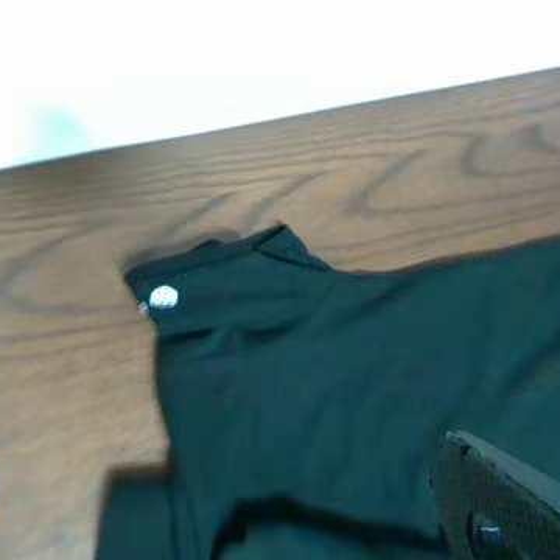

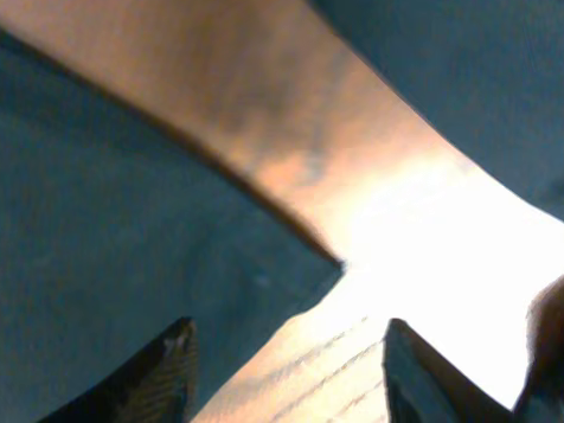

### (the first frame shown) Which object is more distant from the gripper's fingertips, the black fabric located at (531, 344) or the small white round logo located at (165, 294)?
The black fabric

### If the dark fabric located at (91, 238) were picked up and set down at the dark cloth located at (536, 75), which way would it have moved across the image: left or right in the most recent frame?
Right

